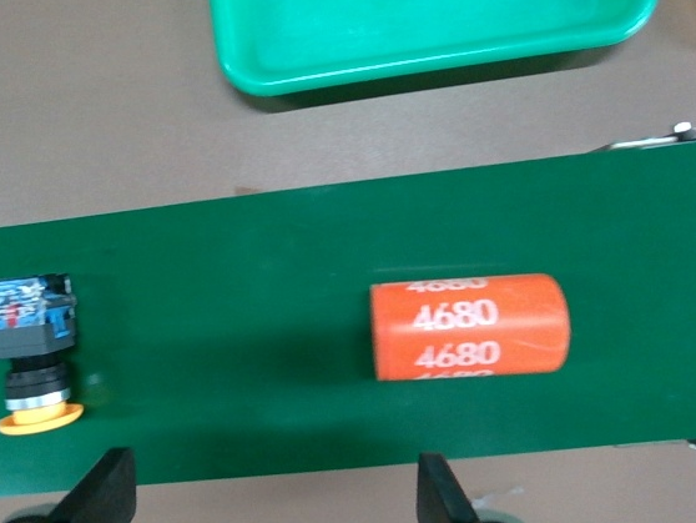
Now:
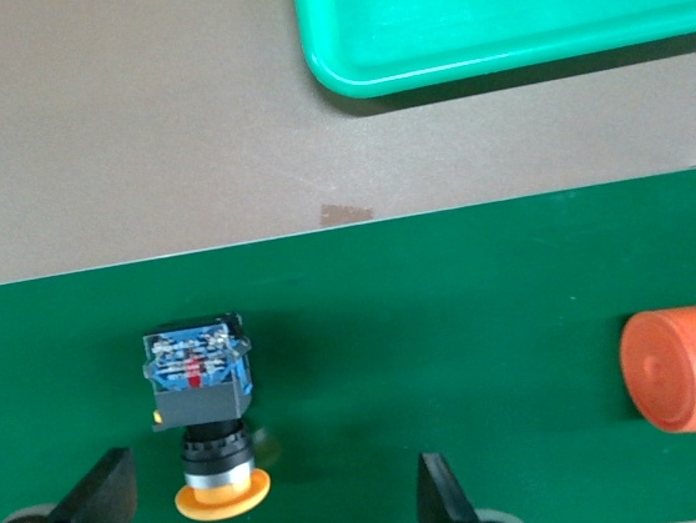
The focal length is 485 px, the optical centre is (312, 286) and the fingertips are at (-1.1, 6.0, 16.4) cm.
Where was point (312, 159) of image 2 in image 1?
[226, 147]
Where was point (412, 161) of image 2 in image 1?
[311, 152]
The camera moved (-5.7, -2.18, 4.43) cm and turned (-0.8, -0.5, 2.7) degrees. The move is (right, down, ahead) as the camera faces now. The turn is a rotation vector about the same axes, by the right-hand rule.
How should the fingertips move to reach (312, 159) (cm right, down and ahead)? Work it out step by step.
Same point in image 1: (226, 147)
Lens distortion: small
Without the rotation = (226, 147) rotated by (0.8, 0.5, -2.7) degrees = (223, 144)
Disparity in x = 223 − 312 = -89 px
Pixels from centre = 223 − 312 = -89 px
Depth = (focal length × move right − pixels from centre × move ahead) ÷ disparity = (485 × (-5.7) − (-89) × 4.43) ÷ (-89) = (-2764.5 − (-394.27)) ÷ (-89) = -2370.23 ÷ (-89) = 26.6 cm
Right of the camera = (x − centre x) × depth ÷ focal length = (312 − 312) × 26.6 ÷ 485 = 0.0 cm
Down from the camera = (y − centre y) × depth ÷ focal length = (159 − 286) × 26.6 ÷ 485 = -7.0 cm
From the fingertips = (right, down, depth) − fingertips = (0.0, -7.0, 26.6) − (-1.1, 6.0, 16.4) = (1.1, -13.0, 10.2) cm
Would the fingertips close on that exact spot? no
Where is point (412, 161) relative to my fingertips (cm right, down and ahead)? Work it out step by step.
Same point in image 1: (311, 152)
Lens distortion: small
Without the rotation = (311, 152) rotated by (0.8, 0.5, -2.7) degrees = (309, 145)
Disparity in x = 309 − 412 = -103 px
Pixels from centre = 309 − 312 = -3 px
Depth = (focal length × move right − pixels from centre × move ahead) ÷ disparity = (485 × (-5.7) − (-3) × 4.43) ÷ (-103) = (-2764.5 − (-13.29)) ÷ (-103) = -2751.21 ÷ (-103) = 26.7 cm
Right of the camera = (x − centre x) × depth ÷ focal length = (412 − 312) × 26.7 ÷ 485 = 5.5 cm
Down from the camera = (y − centre y) × depth ÷ focal length = (161 − 286) × 26.7 ÷ 485 = -6.9 cm
From the fingertips = (right, down, depth) − fingertips = (5.5, -6.9, 26.7) − (-1.1, 6.0, 16.4) = (6.6, -12.9, 10.3) cm
Would the fingertips close on that exact spot? no
